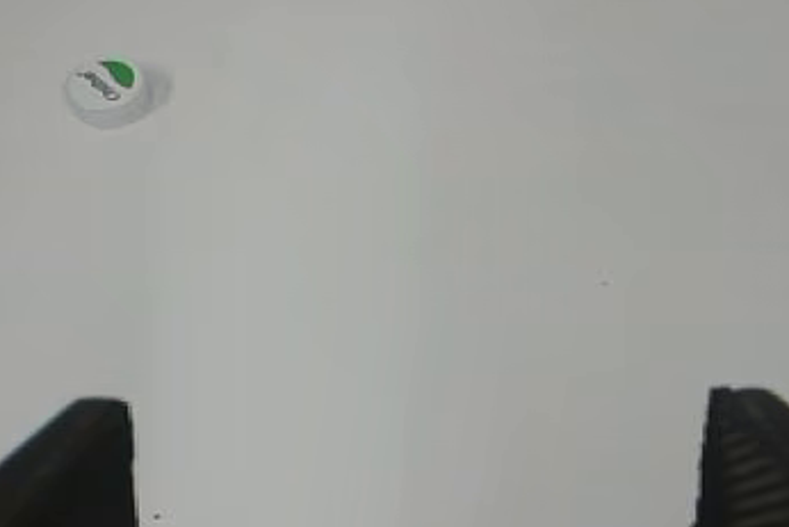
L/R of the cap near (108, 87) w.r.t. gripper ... Left
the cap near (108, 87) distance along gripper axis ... 34 cm
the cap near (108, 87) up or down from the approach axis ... Down
